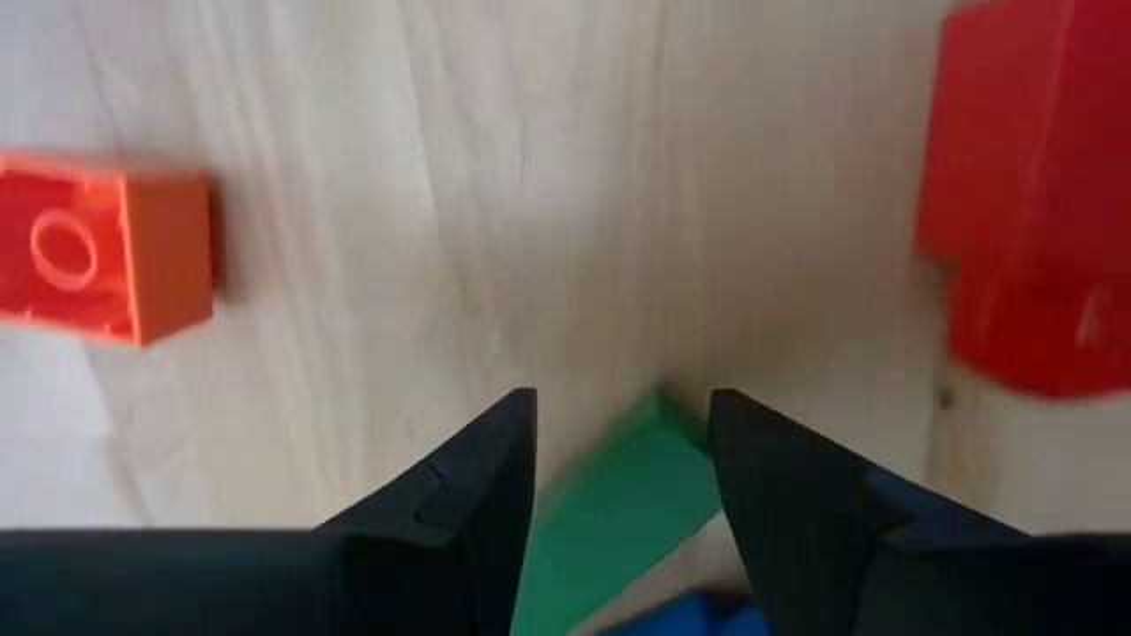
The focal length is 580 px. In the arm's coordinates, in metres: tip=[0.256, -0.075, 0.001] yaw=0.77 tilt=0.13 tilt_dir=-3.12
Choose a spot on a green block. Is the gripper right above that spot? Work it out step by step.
Green block: pixel (617, 513)
Spot straight below the gripper: (623, 397)
Gap right in the picture ≈ 0.000 m
Gap up in the picture ≈ -0.023 m
Picture right, in the arm's axes = (cos(yaw), sin(yaw)) = (cos(0.77), sin(0.77)) = (0.718, 0.696)
Picture up, in the arm's axes = (-sin(yaw), cos(yaw)) = (-0.696, 0.718)
Move = gap right × picture right + gap up × picture up = 0.000 × (0.718, 0.696) + (-0.023) × (-0.696, 0.718) = (0.016, -0.017) m
Goal = tip + move = (0.256, -0.075) + (0.016, -0.017) = (0.272, -0.092) m
Distance to move = √(0.016² + (-0.017)²) = 0.023 m
Lined up (within 0.02 m)? 0.023 ≥ 0.02, so no
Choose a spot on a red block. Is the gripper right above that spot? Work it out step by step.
Red block: pixel (1036, 211)
Spot straight below the gripper: (623, 397)
Gap right in the picture ≈ 0.055 m
Gap up in the picture ≈ 0.042 m
Picture right, in the arm's axes = (cos(yaw), sin(yaw)) = (cos(0.77), sin(0.77)) = (0.718, 0.696)
Picture up, in the arm's axes = (-sin(yaw), cos(yaw)) = (-0.696, 0.718)
Move = gap right × picture right + gap up × picture up = 0.055 × (0.718, 0.696) + 0.042 × (-0.696, 0.718) = (0.010, 0.068) m
Goal = tip + move = (0.256, -0.075) + (0.010, 0.068) = (0.266, -0.007) m
Distance to move = √(0.010² + 0.068²) = 0.069 m
Lined up (within 0.02 m)? 0.069 ≥ 0.02, so no
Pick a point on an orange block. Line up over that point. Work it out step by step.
Orange block: pixel (106, 248)
Spot straight below the gripper: (623, 397)
Gap right in the picture ≈ -0.094 m
Gap up in the picture ≈ 0.034 m
Picture right, in the arm's axes = (cos(yaw), sin(yaw)) = (cos(0.77), sin(0.77)) = (0.718, 0.696)
Picture up, in the arm's axes = (-sin(yaw), cos(yaw)) = (-0.696, 0.718)
Move = gap right × picture right + gap up × picture up = -0.094 × (0.718, 0.696) + 0.034 × (-0.696, 0.718) = (-0.091, -0.041) m
Goal = tip + move = (0.256, -0.075) + (-0.091, -0.041) = (0.165, -0.116) m
Distance to move = √((-0.091)² + (-0.041)²) = 0.100 m
Lined up before moving (within 0.02 m)? 0.100 ≥ 0.02, so no
